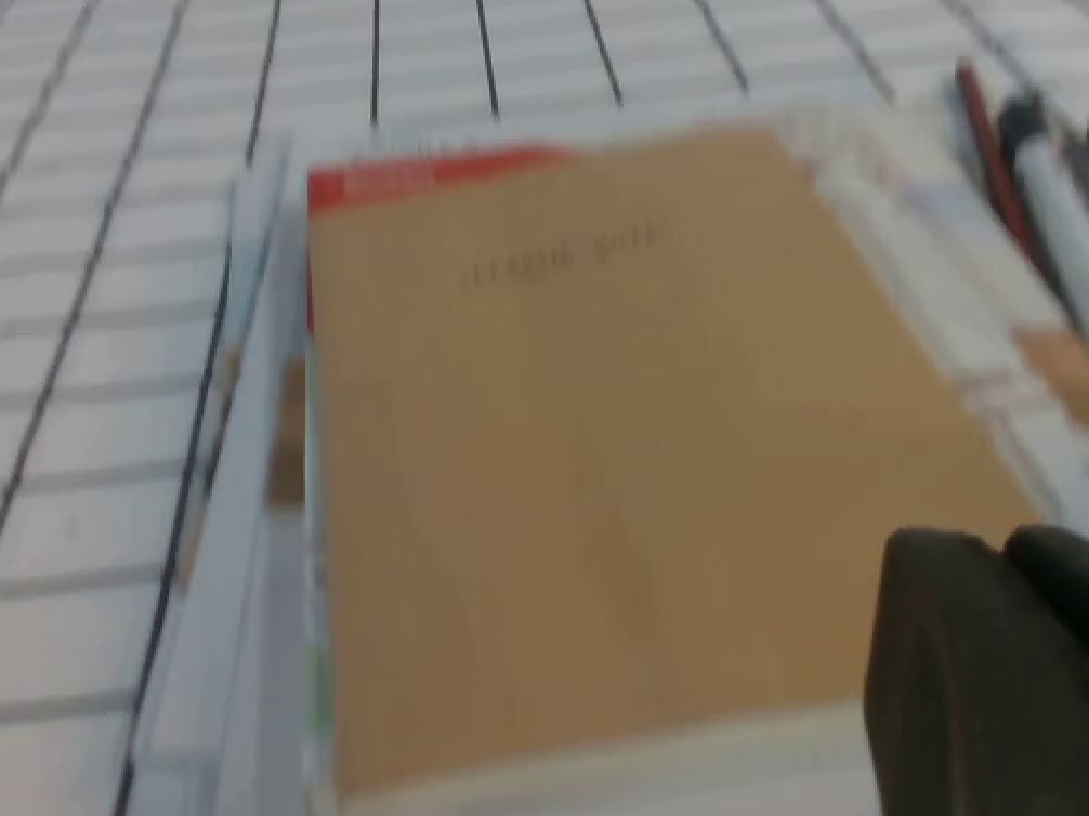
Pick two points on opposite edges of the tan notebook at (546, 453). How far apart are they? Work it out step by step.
Real size ≈ 13.9 cm
Edge pixels: (326, 501), (933, 370)
Apparent size = √((933 − 326)² + (501 − 370)²) = 621 px
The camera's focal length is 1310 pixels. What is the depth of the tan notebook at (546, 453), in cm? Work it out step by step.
Depth = focal length × real size / apparent size = 1310 × 13.9 / 621 = 29.3 cm
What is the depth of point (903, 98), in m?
0.479
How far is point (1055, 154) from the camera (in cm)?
40.8
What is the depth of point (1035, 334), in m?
0.343
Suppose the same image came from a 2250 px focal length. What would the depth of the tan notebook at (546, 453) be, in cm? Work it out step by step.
Depth = focal length × real size / apparent size = 2250 × 13.9 / 621 = 50.4 cm
